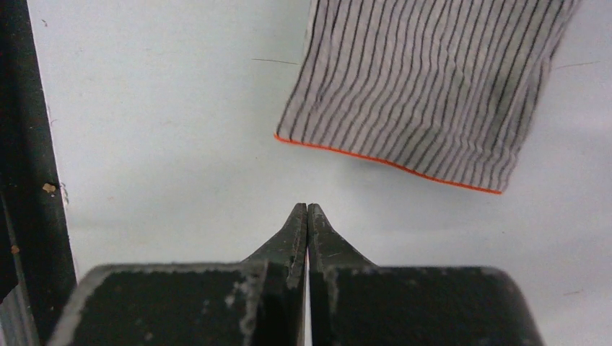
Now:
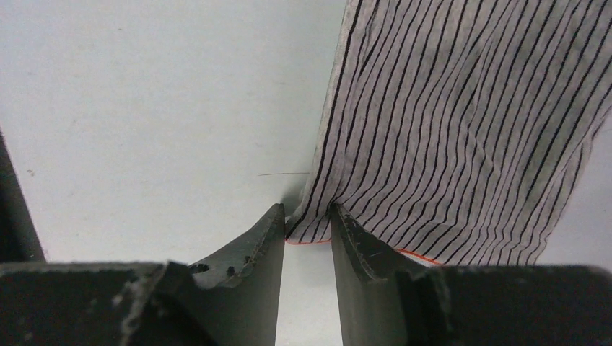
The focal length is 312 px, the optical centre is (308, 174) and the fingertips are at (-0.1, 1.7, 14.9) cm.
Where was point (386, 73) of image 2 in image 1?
out of view
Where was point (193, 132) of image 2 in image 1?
[197, 5]
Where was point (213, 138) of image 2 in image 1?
[214, 14]
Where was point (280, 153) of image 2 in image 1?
[273, 39]
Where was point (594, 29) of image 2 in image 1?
out of view
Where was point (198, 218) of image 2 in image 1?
[195, 93]
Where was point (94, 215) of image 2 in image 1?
[99, 76]
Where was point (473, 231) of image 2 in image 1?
[448, 136]
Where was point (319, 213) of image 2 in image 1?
[308, 101]
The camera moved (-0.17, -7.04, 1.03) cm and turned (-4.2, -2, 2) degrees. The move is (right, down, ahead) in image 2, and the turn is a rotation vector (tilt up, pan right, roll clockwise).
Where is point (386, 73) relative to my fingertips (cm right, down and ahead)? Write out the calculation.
Match in image 1: out of view, so can't triangulate
Depth ≈ 13.5 cm
Right of the camera = (x - centre x) * depth / focal length = (386 - 308) * 13.5 / 312 = 3.4 cm
Down from the camera = (y - centre y) * depth / focal length = (73 - 174) * 13.5 / 312 = -4.4 cm
From the fingertips = (right, down, depth) - fingertips = (3.4, -4.4, 13.5) - (-0.1, 1.7, 14.9) = (3.5, -6.1, -1.4) cm
Between the fingers? no
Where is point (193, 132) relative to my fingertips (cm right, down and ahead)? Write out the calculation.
Match in image 1: (197, 5)
Lens distortion: small
Corrected for the turn = (197, 5) rotated by (4.2, 2, -2) degrees = (198, -20)
Shift in y = -20 - 132 = -152 px
Pixels from centre = -20 - 174 = -194 px
Depth = (focal length * move down - pixels from centre * move ahead) / shift = (312 * (-7.04) - (-194) * 1.03) / (-152) = (-2196.48 - (-199.82)) / (-152) = -1996.66 / (-152) = 13.1 cm
Right of the camera = (x - centre x) * depth / focal length = (193 - 308) * 13.1 / 312 = -4.8 cm
Down from the camera = (y - centre y) * depth / focal length = (132 - 174) * 13.1 / 312 = -1.8 cm
From the fingertips = (right, down, depth) - fingertips = (-4.8, -1.8, 13.1) - (-0.1, 1.7, 14.9) = (-4.7, -3.5, -1.8) cm
Between the fingers? no
